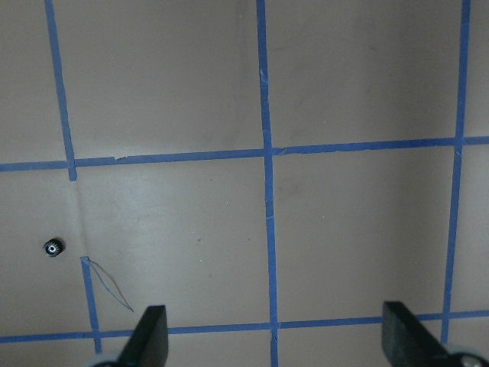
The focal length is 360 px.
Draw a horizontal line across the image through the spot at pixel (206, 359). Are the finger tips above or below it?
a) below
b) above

b

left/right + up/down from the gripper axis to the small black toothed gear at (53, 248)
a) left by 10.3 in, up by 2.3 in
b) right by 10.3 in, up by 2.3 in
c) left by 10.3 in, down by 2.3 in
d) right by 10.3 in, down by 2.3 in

c

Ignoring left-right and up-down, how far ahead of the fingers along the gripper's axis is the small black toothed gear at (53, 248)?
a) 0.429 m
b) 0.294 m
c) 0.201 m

b

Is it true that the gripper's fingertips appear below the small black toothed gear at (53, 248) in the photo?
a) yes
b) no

a

